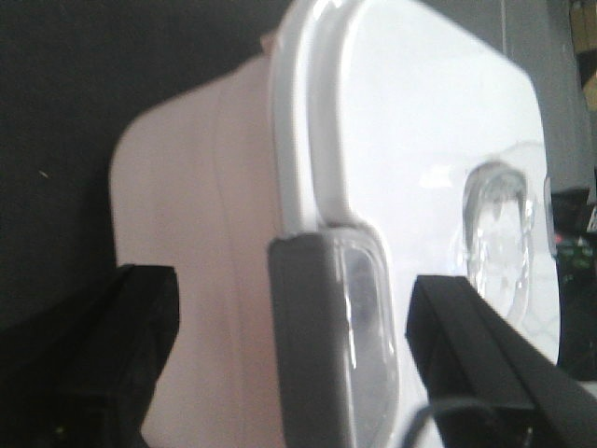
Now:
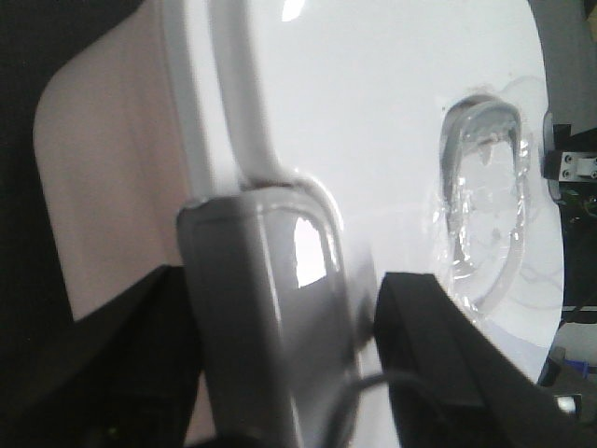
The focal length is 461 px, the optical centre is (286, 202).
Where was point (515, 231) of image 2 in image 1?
[519, 281]
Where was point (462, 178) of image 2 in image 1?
[480, 231]
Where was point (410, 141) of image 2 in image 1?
[443, 197]
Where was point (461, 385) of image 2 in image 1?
on the gripper
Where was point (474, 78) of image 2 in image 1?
[492, 147]
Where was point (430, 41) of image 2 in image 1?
[460, 116]
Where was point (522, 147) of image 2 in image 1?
[527, 207]
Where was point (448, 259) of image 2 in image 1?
hidden
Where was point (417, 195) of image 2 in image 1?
[446, 242]
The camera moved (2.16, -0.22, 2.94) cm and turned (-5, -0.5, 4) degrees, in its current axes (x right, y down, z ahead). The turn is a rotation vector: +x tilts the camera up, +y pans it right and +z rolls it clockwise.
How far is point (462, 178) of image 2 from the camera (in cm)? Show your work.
Same point in image 1: (480, 231)
Lens distortion: small
With the camera's turn undone = (480, 231) rotated by (5, 0.5, -4) degrees = (485, 177)
Parallax in x = 485 - 462 = 23 px
Pixels from centre = 485 - 286 = 199 px
Depth = (focal length * move right - pixels from centre * move ahead) / parallax = (461 * 2.16 - 199 * 2.94) / 23 = (995.76 - 585.06) / 23 = 410.7 / 23 = 17.9 cm
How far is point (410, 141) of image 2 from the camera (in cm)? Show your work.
Same point in image 1: (443, 197)
Lens distortion: small
With the camera's turn undone = (443, 197) rotated by (5, 0.5, -4) degrees = (446, 145)
Parallax in x = 446 - 410 = 36 px
Pixels from centre = 446 - 286 = 160 px
Depth = (focal length * move right - pixels from centre * move ahead) / parallax = (461 * 2.16 - 160 * 2.94) / 36 = (995.76 - 470.4) / 36 = 525.36 / 36 = 14.6 cm
